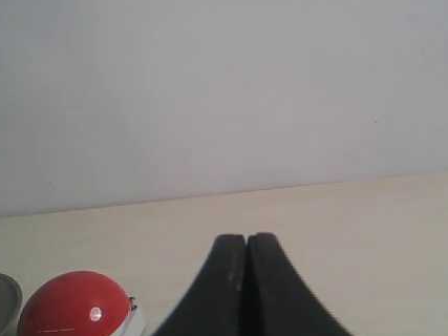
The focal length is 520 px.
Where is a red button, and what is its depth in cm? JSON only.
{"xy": [76, 313], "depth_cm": 41.1}
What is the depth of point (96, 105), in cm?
70.5
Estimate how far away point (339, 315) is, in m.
0.47
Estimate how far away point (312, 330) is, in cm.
7.8
